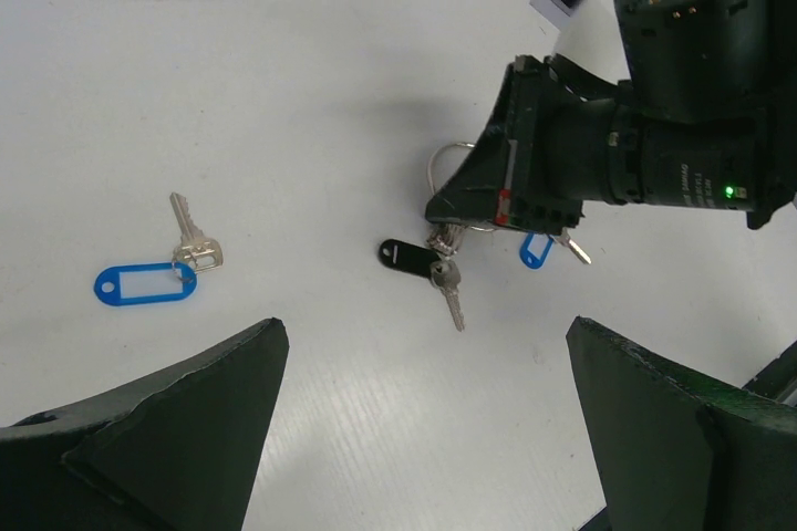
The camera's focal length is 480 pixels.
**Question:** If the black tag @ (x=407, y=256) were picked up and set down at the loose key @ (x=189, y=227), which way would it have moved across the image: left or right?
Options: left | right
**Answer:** left

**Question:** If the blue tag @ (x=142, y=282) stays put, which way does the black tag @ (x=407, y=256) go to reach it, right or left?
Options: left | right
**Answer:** left

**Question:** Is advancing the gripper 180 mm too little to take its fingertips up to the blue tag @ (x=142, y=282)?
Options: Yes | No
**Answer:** No

